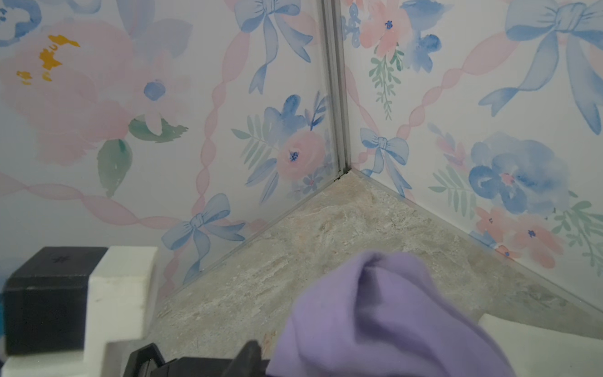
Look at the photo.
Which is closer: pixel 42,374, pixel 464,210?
Pixel 42,374.
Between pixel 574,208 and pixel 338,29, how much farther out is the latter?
Around 203 millimeters.
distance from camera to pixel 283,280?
Around 585 millimeters.
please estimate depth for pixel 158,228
Around 592 millimeters.
